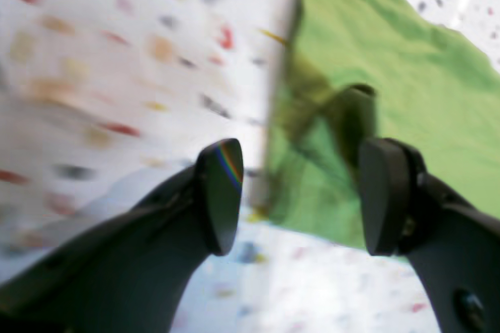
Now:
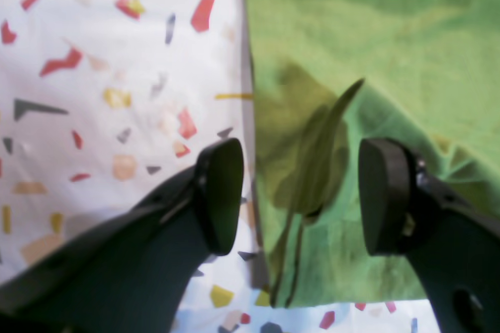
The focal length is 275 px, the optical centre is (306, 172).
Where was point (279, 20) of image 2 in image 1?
out of view
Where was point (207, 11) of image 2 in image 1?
out of view
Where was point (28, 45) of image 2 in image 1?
out of view
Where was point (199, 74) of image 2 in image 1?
[250, 8]
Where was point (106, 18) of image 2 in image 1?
out of view
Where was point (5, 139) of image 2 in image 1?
out of view
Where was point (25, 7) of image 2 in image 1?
out of view
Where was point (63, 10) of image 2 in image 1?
out of view
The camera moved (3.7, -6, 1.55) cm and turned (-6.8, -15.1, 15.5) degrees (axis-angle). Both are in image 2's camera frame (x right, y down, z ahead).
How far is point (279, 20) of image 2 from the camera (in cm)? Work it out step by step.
In image 1: out of view, so can't triangulate
Depth by eye ~ 15.1 cm
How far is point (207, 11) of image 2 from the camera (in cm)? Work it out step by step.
In image 1: out of view, so can't triangulate
Depth by eye ~ 14.5 cm
